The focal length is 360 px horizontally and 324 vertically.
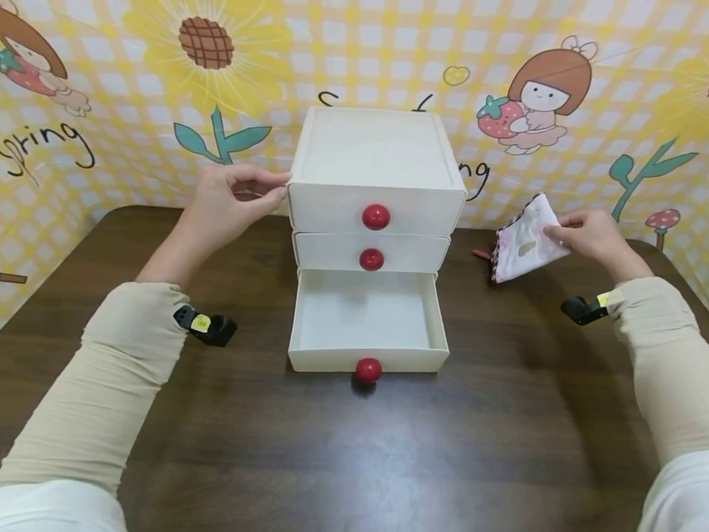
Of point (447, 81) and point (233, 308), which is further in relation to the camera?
point (233, 308)

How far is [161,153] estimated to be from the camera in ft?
1.776

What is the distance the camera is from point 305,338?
47.0 centimetres

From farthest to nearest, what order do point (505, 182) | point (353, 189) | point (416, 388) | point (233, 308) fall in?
point (505, 182) → point (233, 308) → point (416, 388) → point (353, 189)

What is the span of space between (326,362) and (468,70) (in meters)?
0.424

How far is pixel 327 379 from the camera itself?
1.456 feet

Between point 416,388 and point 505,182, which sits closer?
point 416,388

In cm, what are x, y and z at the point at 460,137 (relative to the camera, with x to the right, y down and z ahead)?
(15.5, -20.8, 52.2)

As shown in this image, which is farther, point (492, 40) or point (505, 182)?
point (505, 182)

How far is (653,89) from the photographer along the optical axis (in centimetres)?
41.9

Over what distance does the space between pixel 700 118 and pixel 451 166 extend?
0.370 metres

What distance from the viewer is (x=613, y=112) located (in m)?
0.445

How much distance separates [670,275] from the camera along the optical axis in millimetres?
592

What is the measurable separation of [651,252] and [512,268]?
1.034 ft

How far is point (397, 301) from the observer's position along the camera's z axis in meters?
0.522

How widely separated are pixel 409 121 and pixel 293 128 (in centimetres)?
16.5

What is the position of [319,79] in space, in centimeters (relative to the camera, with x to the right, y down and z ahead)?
(-4.4, -26.1, 45.9)

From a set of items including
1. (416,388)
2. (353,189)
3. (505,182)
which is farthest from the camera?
(505,182)

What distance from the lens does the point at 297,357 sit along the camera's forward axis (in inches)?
16.25

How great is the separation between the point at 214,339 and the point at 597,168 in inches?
22.38

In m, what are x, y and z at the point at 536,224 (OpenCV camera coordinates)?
(0.263, -0.066, 0.510)

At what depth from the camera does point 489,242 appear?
63.2 cm

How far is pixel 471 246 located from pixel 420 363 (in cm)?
30.0
